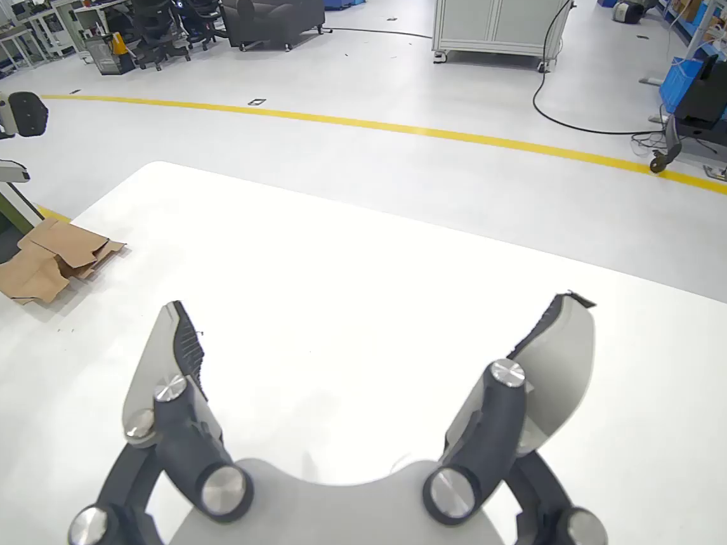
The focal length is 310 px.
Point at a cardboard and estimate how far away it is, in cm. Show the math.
Location: (55, 252)
Opposite edges: (8, 296), (87, 230)
Span in pixels = sqrt((87 - 8)^2 + (296 - 230)^2) = 103 px
Real span ≈ 14.3 cm
Distance from the camera = focal length * real span / span in pixels = 310 * 14.3 / 103 = 43.0 cm
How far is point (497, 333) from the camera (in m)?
0.323
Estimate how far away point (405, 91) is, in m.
2.191
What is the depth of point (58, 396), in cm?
33.6
